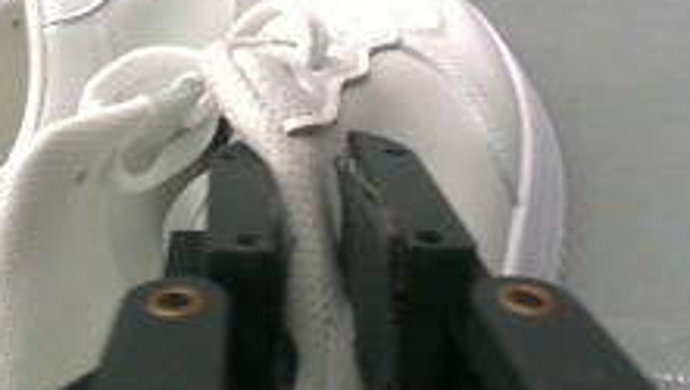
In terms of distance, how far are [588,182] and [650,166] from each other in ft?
0.052

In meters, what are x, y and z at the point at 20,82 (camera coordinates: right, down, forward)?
(-0.124, -0.043, 0.244)

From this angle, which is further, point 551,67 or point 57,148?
point 551,67

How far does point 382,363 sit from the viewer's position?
8.8 cm

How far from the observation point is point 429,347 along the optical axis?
0.086m

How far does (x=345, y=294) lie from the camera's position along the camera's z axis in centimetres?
10.1

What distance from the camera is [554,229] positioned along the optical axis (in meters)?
0.187

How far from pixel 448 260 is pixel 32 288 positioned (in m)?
0.082

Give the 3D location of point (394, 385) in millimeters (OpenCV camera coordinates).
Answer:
(6, 23, 87)

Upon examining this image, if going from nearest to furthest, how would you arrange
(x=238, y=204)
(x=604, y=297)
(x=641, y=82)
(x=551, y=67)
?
1. (x=238, y=204)
2. (x=604, y=297)
3. (x=641, y=82)
4. (x=551, y=67)

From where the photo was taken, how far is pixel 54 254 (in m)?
0.131

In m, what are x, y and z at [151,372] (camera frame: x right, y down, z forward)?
(-0.018, 0.017, 0.063)

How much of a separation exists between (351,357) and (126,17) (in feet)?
0.622

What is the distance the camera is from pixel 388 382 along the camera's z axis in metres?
0.087

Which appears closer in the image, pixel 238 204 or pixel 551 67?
pixel 238 204

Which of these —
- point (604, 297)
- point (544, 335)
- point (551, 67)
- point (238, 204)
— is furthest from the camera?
point (551, 67)

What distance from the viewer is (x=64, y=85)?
0.226 meters

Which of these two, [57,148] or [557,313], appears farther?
[57,148]

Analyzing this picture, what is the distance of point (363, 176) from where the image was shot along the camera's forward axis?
0.105 meters

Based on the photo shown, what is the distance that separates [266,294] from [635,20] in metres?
0.188

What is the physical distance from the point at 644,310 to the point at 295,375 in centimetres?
10.9

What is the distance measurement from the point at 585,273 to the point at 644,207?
0.024 metres

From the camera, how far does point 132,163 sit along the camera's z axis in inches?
6.19
